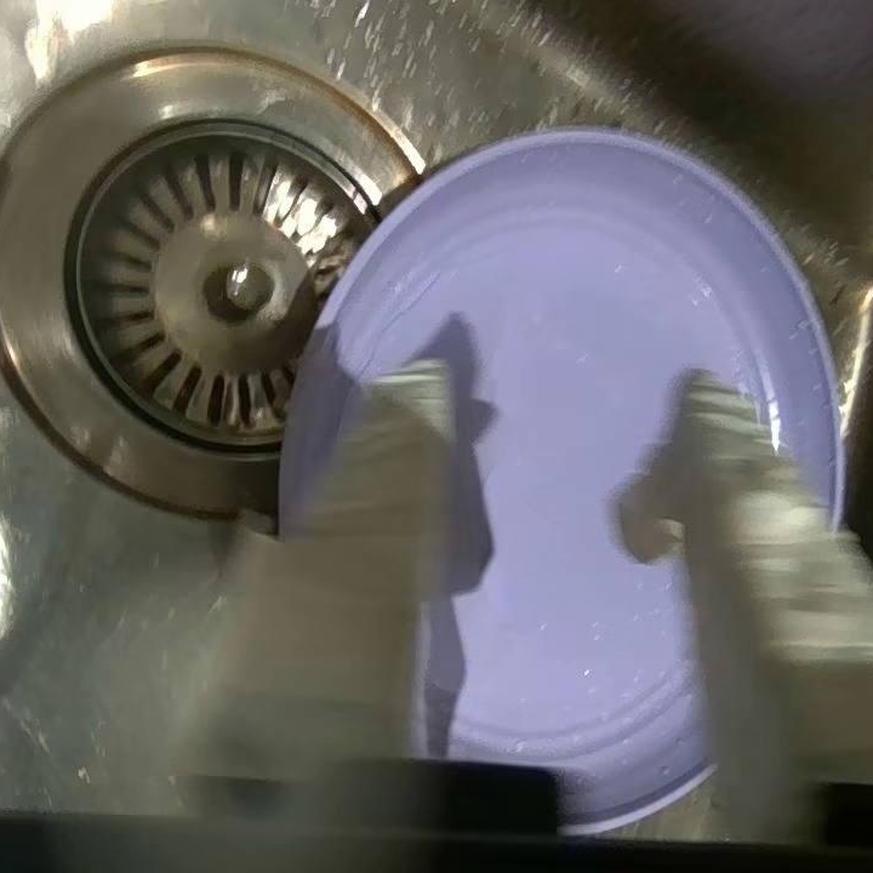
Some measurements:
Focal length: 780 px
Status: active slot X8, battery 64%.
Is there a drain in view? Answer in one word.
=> Yes
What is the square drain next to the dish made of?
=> The drain is round, and it looks like metal.
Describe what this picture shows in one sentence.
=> Two blurry gripper fingers reach over a light purple oval dish lying in a metal sink, beside a round drain with a slotted strainer.
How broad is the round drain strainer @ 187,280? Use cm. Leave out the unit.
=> 5.9
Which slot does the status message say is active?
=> Slot X8
